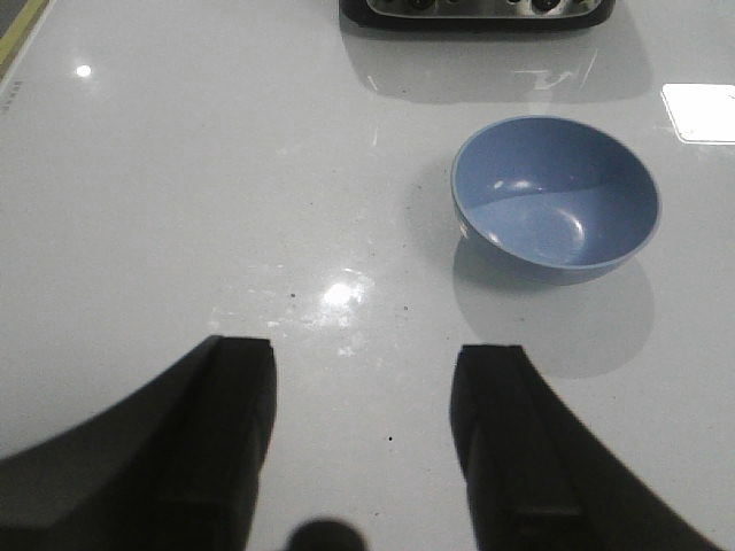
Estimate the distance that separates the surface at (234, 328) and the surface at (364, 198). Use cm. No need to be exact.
14 cm
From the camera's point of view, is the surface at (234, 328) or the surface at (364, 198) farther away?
the surface at (364, 198)
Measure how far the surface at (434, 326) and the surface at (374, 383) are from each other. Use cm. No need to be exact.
6 cm
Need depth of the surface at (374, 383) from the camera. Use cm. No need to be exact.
35 cm
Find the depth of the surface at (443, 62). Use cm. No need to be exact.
54 cm
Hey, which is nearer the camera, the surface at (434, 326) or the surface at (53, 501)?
the surface at (53, 501)
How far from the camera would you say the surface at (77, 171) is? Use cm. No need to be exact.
46 cm
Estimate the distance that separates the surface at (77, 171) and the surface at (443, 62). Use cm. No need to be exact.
34 cm
